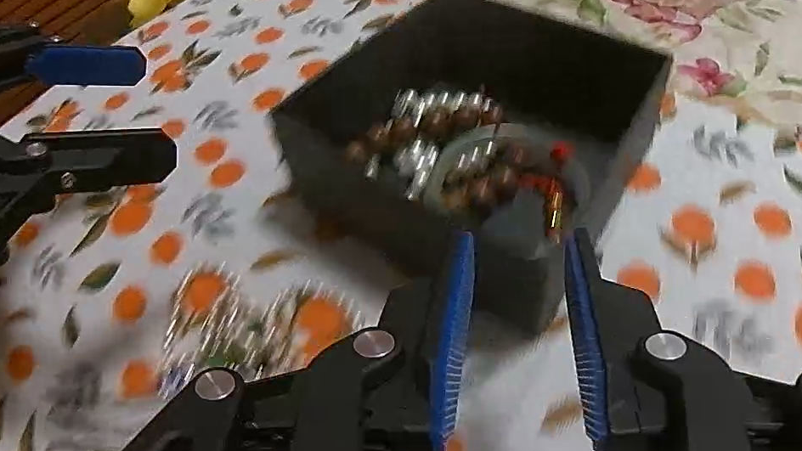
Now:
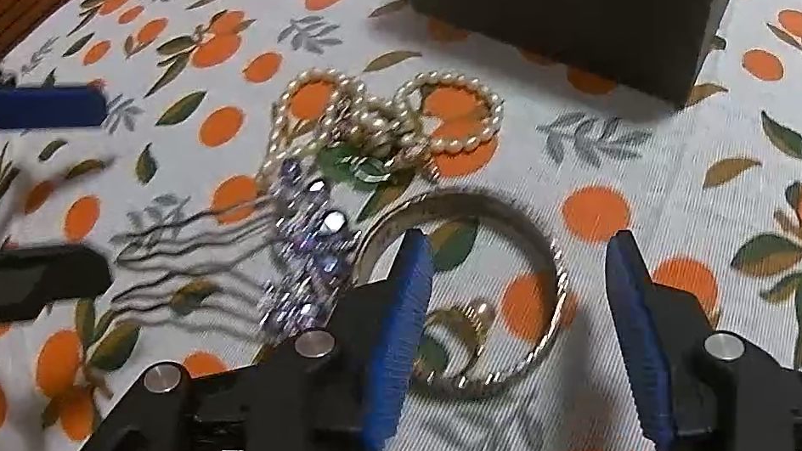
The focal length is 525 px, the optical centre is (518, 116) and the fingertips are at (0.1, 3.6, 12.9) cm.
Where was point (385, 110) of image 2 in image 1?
[259, 324]
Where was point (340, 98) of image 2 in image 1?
[224, 301]
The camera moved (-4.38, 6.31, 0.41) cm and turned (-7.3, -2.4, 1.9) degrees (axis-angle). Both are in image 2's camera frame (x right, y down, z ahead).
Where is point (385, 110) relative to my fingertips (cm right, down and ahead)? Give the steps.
Match in image 1: (259, 324)
Lens distortion: too large to triangulate
Depth ≈ 18.4 cm
Right of the camera = (x − centre x) × depth ÷ focal length = (385 − 518) × 18.4 ÷ 525 = -4.7 cm
Down from the camera = (y − centre y) × depth ÷ focal length = (110 − 116) × 18.4 ÷ 525 = -0.2 cm
From the fingertips = (right, down, depth) − fingertips = (-4.7, -0.2, 18.4) − (0.1, 3.6, 12.9) = (-4.8, -3.8, 5.5) cm
Between the fingers? no
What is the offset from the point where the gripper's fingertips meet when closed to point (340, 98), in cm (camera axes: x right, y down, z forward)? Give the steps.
Match in image 1: (224, 301)
Lens distortion: too large to triangulate
Depth ≈ 18.3 cm
Right of the camera ≈ -6.5 cm
Down from the camera ≈ -0.7 cm
From the fingertips = (right, down, depth) − fingertips = (-6.5, -0.7, 18.3) − (0.1, 3.6, 12.9) = (-6.6, -4.3, 5.4) cm
Between the fingers? no
